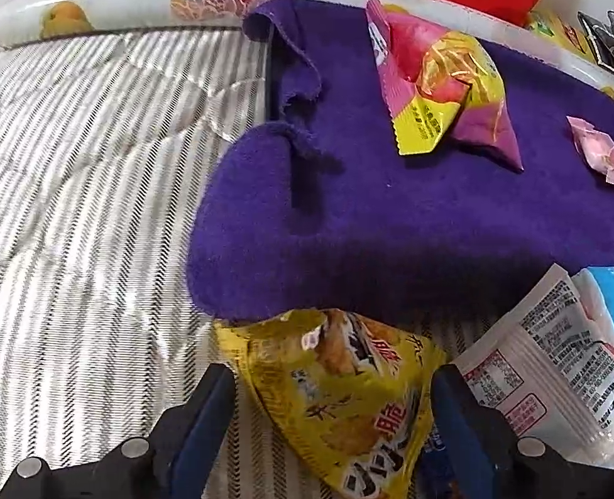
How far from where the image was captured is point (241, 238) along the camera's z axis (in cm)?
12.3

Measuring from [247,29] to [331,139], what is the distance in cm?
11.6

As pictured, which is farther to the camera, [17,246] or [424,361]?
[17,246]

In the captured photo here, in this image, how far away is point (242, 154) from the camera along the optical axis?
0.430 ft

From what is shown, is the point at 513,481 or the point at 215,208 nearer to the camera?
the point at 513,481

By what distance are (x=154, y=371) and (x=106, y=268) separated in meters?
0.050

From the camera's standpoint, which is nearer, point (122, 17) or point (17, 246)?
point (17, 246)

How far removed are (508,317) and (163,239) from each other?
14.4 cm

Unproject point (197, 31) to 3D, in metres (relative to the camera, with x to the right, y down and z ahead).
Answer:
(-0.086, -0.166, 0.252)

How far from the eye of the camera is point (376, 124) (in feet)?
0.699

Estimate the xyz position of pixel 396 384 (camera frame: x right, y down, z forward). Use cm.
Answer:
(2.4, 3.7, 9.8)

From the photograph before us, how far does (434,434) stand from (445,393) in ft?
0.128

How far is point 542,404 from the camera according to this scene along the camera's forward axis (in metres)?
0.103

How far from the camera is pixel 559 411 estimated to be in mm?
100

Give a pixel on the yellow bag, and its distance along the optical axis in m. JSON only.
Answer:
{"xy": [347, 401], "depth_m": 0.097}

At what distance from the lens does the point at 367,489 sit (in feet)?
0.336

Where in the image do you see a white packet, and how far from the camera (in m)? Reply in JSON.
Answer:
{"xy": [548, 376], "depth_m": 0.105}

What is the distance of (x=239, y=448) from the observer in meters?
0.119

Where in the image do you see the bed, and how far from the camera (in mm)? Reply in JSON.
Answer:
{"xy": [26, 226], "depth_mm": 150}

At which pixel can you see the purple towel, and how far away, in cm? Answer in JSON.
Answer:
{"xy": [435, 226], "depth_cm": 17.8}

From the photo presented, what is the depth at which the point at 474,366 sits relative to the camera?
128mm
